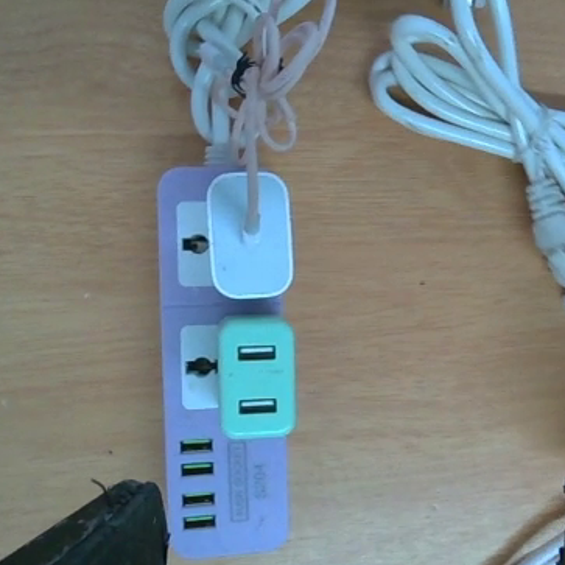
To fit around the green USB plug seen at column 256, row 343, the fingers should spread 25 mm.
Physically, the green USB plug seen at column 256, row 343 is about 41 mm in length.
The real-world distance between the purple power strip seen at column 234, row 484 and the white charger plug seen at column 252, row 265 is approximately 97 mm.
